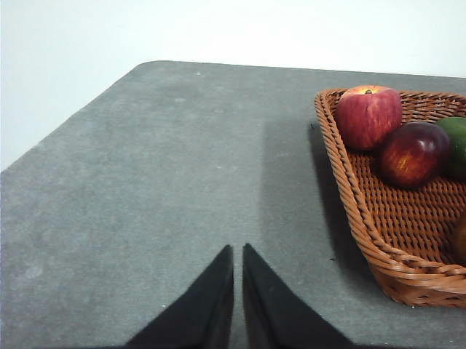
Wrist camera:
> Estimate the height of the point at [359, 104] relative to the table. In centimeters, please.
7
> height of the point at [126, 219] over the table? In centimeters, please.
0
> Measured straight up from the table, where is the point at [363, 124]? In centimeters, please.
5
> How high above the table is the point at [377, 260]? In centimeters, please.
6
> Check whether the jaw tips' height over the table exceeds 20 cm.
no
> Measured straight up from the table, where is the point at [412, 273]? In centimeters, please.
6
